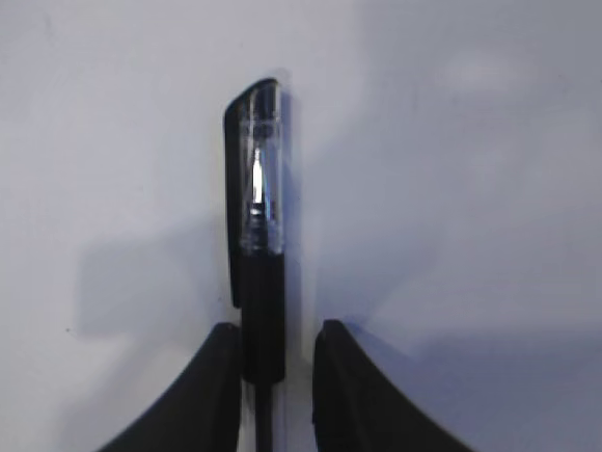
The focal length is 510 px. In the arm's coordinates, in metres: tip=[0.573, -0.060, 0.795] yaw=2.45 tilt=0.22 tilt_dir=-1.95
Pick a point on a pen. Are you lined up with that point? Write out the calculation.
Pen: at (260, 239)
Spot straight below the gripper: (273, 336)
Error right in the image ~ -0.003 m
Error up in the image ~ 0.024 m
Image right, in the arm's axes = (cos(yaw), sin(yaw)) = (cos(2.45), sin(2.45)) = (-0.770, 0.638)
Image up, in the arm's axes = (-sin(yaw), cos(yaw)) = (-0.638, -0.770)
Move = error right * image right + error up * image up = -0.003 * (-0.770, 0.638) + 0.024 * (-0.638, -0.770) = (-0.013, -0.020) m
Goal = tip + move = (0.573, -0.060) + (-0.013, -0.020) = (0.560, -0.080) m
Distance to move = sqrt((-0.013)**2 + (-0.020)**2) = 0.024 m
Lined up (within 0.02 m)? 0.024 >= 0.02, so no
